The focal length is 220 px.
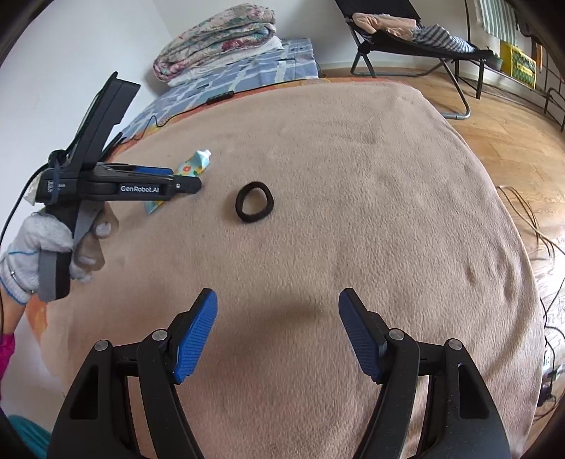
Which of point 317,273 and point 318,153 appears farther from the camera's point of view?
point 318,153

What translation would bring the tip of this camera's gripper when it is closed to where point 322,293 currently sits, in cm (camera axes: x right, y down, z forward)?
(2.7, 0.1, 0.2)

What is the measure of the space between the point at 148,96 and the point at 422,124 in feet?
4.616

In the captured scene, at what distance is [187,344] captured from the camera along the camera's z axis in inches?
2.84

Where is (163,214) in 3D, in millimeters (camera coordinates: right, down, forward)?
(-126, -23, 215)

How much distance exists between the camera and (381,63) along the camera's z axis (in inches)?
42.12

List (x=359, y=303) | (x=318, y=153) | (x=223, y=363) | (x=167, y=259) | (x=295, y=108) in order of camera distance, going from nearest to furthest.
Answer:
(x=359, y=303) → (x=223, y=363) → (x=167, y=259) → (x=318, y=153) → (x=295, y=108)

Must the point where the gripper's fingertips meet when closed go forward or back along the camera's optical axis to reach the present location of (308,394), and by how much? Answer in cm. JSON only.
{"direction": "back", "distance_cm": 3.0}

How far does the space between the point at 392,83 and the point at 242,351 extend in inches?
16.50

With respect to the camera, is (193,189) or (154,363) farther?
(193,189)

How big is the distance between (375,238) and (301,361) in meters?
0.095

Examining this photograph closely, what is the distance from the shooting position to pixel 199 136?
0.957 ft

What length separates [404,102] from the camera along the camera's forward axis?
0.231 metres

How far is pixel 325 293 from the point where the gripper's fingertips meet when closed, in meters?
0.029

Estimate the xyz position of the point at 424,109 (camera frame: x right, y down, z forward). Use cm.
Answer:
(21.0, -18.0, 22.0)

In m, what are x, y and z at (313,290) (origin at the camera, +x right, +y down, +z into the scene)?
(0.022, 0.035, 0.134)

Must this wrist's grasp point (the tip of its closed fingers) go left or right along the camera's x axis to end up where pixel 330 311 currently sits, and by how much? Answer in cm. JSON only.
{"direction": "right", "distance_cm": 3.1}

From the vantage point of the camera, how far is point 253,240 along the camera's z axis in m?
0.166

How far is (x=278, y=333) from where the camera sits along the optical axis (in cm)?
12.4

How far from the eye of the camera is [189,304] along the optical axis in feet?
0.487

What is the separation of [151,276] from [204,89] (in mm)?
736

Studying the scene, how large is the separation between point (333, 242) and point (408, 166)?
0.364 feet

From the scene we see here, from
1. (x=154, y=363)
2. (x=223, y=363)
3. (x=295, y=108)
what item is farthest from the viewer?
(x=295, y=108)

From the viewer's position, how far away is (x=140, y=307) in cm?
15.8

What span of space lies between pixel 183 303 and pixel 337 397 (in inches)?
4.96

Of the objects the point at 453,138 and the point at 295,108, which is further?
the point at 295,108

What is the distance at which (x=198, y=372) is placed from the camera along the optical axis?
0.118 metres
